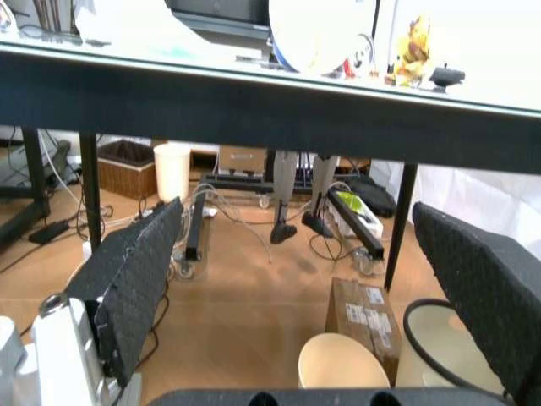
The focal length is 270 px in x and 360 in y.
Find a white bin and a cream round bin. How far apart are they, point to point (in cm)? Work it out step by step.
White bin: at (172, 156), depth ≈ 178.4 cm
Cream round bin: at (333, 361), depth ≈ 77.7 cm
Difference across the image ≈ 99.4 cm
Depth difference = 178.4 − 77.7 = 100.7 cm
Total distance = √(difference across the image² + depth difference²) = √(99.4² + 100.7²) = 141.5 cm
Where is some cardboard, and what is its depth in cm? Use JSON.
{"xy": [359, 313], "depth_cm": 92.4}
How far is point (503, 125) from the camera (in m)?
0.231
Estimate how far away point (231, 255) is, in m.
1.483
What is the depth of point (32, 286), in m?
1.136
